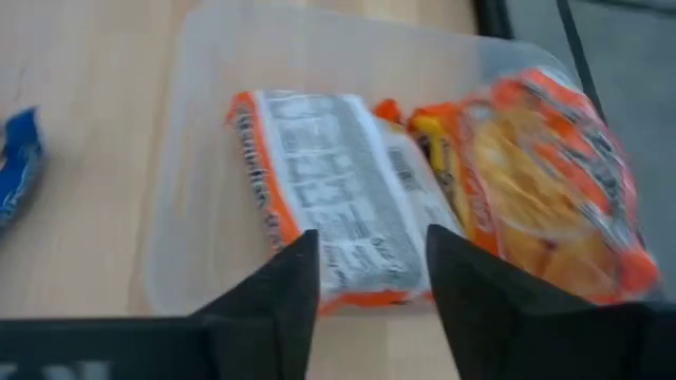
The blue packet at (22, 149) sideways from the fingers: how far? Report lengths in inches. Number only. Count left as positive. 6.8
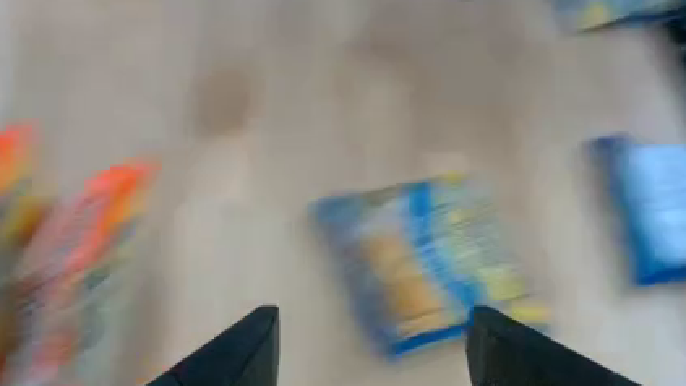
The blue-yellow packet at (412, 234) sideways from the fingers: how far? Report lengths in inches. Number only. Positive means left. -2.2
